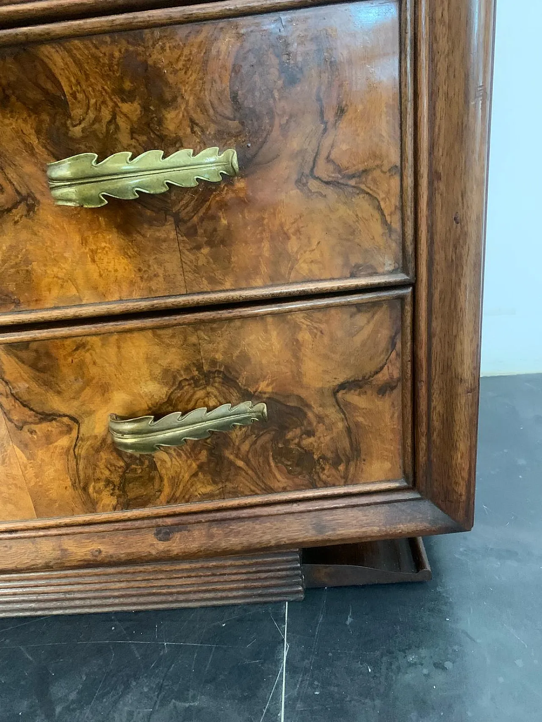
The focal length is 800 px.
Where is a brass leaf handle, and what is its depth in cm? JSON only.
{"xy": [134, 174], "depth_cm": 60.8}
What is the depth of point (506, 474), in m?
0.93
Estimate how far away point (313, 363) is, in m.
0.69
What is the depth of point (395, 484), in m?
0.74
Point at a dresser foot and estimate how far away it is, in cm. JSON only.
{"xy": [366, 564], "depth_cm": 80.4}
